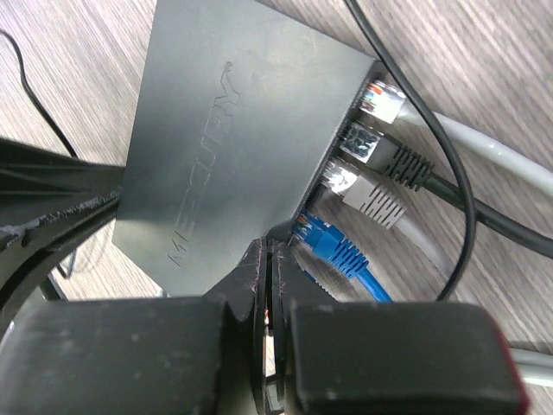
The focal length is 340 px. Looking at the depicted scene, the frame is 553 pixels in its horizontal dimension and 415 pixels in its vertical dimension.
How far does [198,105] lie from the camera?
14.8cm

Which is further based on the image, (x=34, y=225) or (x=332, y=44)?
(x=34, y=225)

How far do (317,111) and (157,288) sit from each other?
18.5 cm

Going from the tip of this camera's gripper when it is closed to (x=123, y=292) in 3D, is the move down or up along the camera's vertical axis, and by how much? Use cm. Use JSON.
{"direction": "down", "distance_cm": 5.1}

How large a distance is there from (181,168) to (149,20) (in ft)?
0.288

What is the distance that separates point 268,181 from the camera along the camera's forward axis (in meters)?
0.140

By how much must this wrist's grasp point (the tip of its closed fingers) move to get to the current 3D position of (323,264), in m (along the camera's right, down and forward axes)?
(0.025, 0.010, 0.018)

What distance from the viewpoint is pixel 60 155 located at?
0.623 feet

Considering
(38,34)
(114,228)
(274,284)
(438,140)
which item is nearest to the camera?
(274,284)

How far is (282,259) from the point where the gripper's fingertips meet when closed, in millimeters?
35

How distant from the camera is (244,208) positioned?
149 mm

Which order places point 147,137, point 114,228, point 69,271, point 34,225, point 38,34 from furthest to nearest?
point 69,271
point 38,34
point 114,228
point 147,137
point 34,225

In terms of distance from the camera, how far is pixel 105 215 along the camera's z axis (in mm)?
195

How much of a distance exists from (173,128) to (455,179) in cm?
12.4

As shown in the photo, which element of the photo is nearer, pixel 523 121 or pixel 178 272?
pixel 523 121

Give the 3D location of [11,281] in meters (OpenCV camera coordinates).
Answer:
(-0.120, 0.034, 0.151)

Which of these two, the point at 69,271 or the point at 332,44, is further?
the point at 69,271

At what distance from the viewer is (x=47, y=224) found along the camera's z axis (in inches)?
6.14

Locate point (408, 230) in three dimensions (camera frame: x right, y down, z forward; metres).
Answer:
(0.054, 0.010, 0.139)

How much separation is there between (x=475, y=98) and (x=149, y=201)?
157 millimetres

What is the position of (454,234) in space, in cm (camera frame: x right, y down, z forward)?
(7.0, 1.1, 13.3)

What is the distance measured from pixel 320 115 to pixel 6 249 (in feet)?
0.444

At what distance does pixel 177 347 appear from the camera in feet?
0.103

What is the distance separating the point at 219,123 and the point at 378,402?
132 mm

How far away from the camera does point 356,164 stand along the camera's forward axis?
141 mm

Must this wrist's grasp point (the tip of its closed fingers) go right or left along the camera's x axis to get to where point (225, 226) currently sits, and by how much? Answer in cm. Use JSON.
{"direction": "left", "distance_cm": 2.1}

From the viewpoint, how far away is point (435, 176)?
125mm
